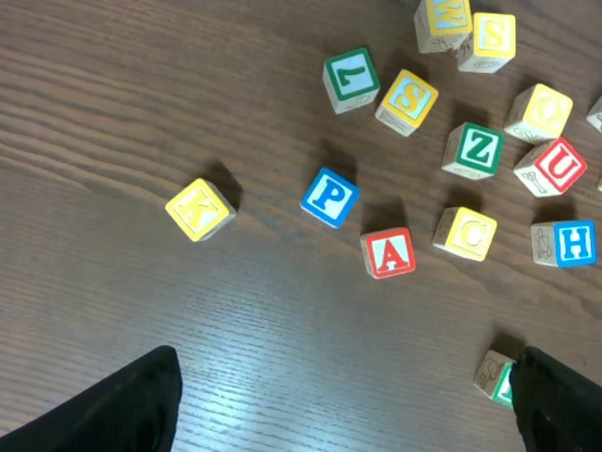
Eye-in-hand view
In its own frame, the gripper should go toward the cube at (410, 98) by 4.6cm right and 2.9cm up.
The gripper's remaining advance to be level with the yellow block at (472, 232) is 17.6cm.
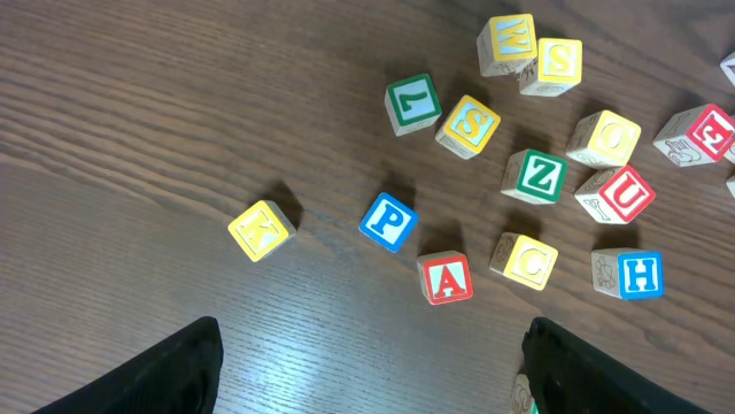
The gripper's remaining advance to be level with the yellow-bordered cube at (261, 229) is 14.2cm.
